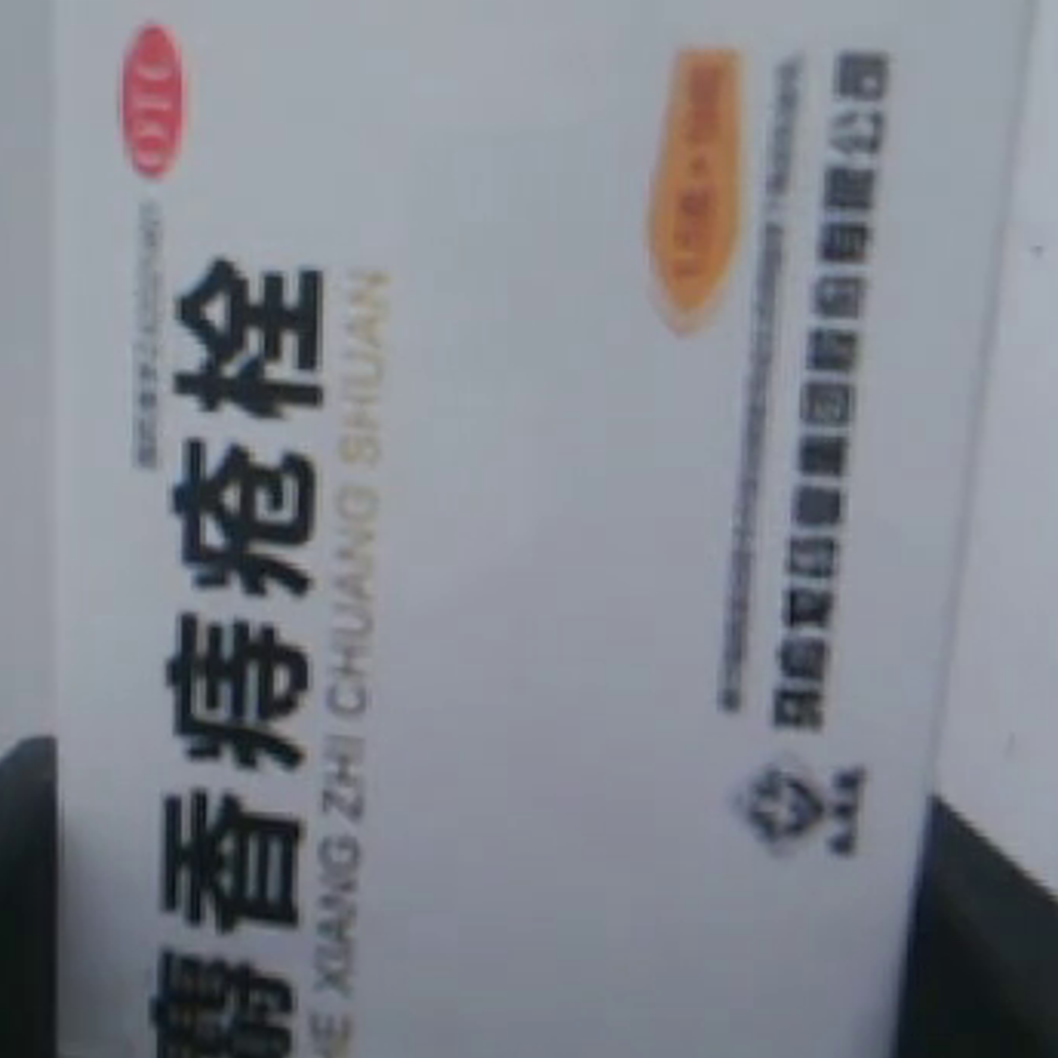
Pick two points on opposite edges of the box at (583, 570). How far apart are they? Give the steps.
Real span ~ 5.7 cm
Opposite edges: (59, 570), (958, 570)
Span in pixels = 958 - 59 = 899 px
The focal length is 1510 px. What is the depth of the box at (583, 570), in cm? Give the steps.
Distance from the camera = focal length * real span / span in pixels = 1510 * 5.7 / 899 = 9.6 cm
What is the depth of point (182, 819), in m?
0.100
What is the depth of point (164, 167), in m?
0.093
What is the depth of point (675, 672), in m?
0.094
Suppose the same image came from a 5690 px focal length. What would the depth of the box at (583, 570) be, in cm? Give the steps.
Distance from the camera = focal length * real span / span in pixels = 5690 * 5.7 / 899 = 36.1 cm
